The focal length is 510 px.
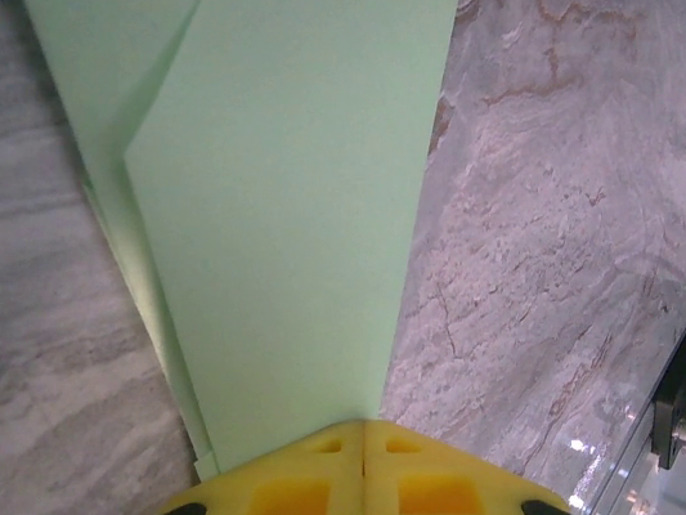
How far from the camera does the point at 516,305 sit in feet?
0.429

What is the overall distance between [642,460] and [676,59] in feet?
0.736

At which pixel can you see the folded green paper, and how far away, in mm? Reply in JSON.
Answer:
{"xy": [295, 207], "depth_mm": 72}

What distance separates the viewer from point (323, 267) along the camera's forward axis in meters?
0.077

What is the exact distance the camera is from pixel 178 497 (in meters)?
0.066

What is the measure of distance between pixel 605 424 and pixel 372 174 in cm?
19.2

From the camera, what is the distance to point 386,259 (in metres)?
0.088

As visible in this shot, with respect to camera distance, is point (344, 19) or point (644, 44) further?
point (644, 44)

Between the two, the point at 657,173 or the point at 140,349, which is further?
the point at 657,173

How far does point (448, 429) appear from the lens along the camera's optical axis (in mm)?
119

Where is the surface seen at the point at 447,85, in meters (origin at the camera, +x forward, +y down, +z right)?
(0.092, -0.032, 0.019)

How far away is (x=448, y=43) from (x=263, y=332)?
2.36 inches

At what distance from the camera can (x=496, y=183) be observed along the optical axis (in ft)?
0.366

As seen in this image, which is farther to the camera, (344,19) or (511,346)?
(511,346)

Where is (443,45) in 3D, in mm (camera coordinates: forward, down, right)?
(88, -37, 18)

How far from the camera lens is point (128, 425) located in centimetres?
6.3

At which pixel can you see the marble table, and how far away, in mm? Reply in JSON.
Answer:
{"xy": [551, 207], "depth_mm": 134}

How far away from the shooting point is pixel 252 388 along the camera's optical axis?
0.073 meters
